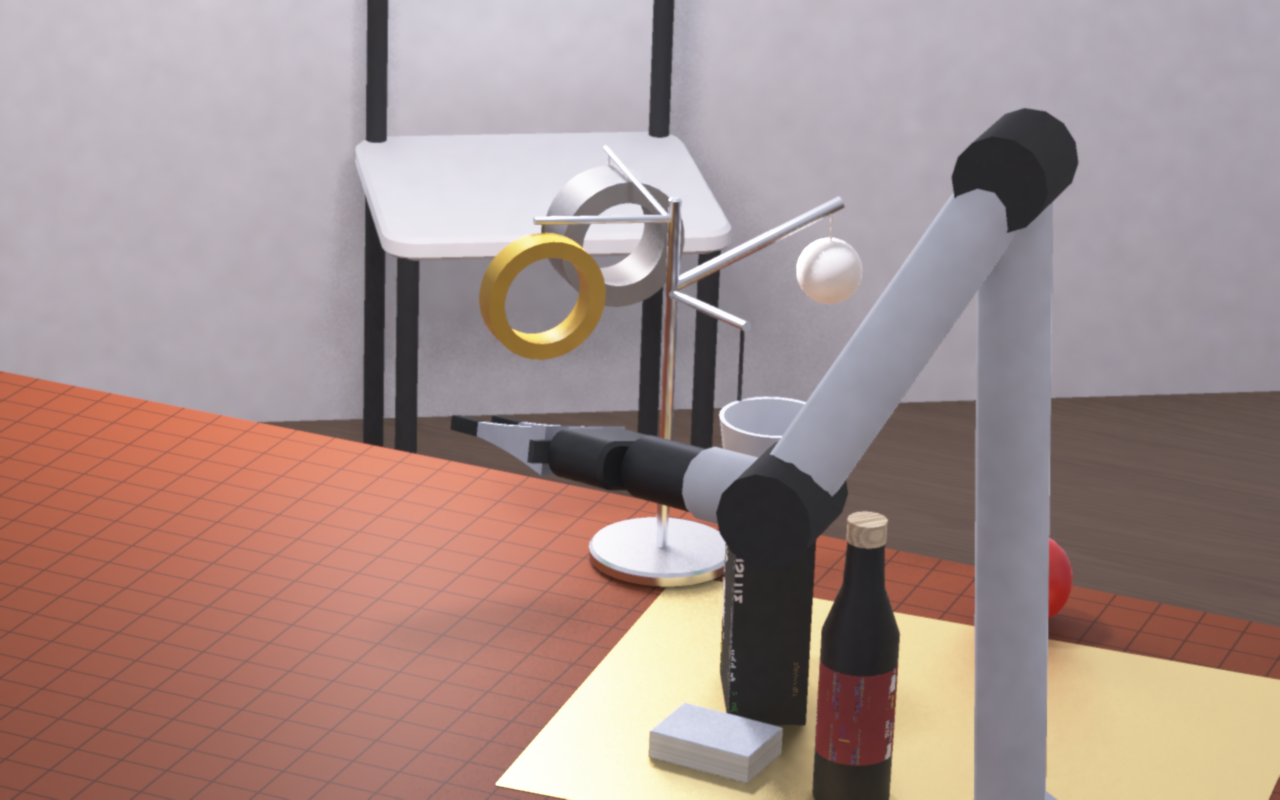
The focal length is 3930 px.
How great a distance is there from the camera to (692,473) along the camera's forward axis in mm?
2527

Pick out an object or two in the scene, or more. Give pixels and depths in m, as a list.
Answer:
- ball [829,271]: 3.375 m

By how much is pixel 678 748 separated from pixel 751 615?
0.124m

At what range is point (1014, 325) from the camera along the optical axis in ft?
8.308

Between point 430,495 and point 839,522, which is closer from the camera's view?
point 430,495

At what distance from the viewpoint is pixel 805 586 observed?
3.101 m

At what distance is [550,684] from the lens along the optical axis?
10.505 ft

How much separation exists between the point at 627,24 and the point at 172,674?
232.4cm

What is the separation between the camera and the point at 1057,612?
3326 millimetres

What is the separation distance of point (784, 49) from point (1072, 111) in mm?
429

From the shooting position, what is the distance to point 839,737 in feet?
9.808

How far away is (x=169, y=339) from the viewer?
5.427 metres

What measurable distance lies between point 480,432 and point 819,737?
45.7cm

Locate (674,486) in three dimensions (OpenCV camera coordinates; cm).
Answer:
(2.2, 5.6, 254.3)

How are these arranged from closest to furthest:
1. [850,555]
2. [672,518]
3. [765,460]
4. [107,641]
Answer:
[765,460], [850,555], [107,641], [672,518]

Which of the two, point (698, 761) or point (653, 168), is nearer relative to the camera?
point (698, 761)

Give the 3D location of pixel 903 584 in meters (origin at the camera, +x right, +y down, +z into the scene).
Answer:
(0.229, 0.160, 3.412)

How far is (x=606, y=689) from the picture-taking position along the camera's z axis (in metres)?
3.195
